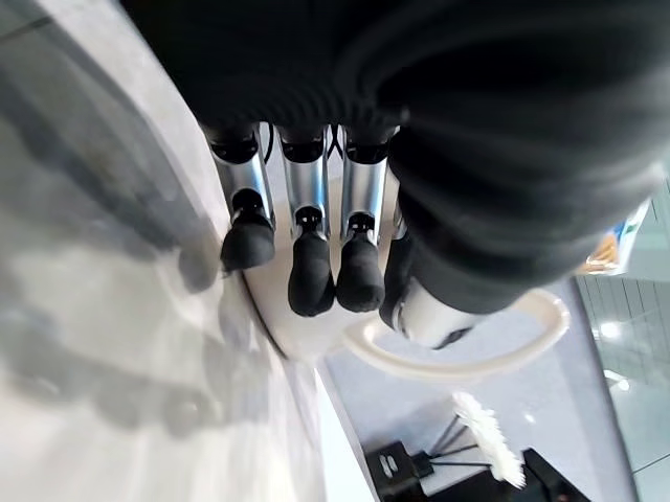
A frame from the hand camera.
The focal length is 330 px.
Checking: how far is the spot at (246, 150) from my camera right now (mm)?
108 millimetres.
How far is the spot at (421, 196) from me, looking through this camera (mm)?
69 millimetres.
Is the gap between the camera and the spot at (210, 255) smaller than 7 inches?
Yes.
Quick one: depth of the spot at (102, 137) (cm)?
7.4 centimetres.
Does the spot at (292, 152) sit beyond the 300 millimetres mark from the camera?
No.
